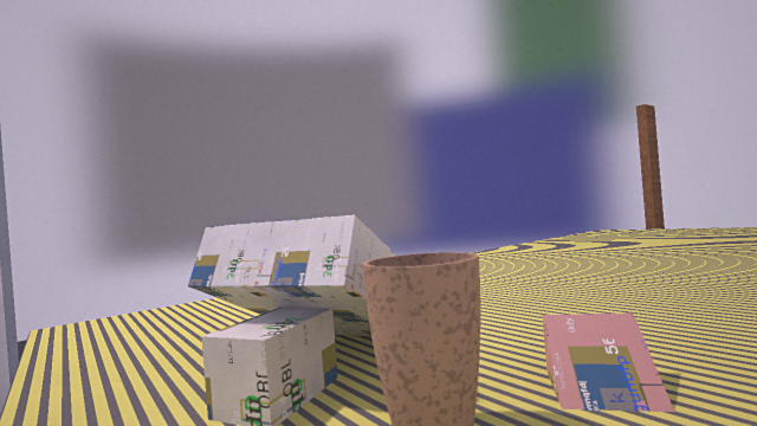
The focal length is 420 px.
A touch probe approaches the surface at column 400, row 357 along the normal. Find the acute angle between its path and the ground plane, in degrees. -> 7 degrees
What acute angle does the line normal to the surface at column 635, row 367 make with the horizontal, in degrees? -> 54 degrees
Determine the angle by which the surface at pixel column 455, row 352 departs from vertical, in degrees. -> 6 degrees
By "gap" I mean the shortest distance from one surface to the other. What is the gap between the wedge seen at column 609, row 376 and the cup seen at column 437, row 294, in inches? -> 1.9 inches
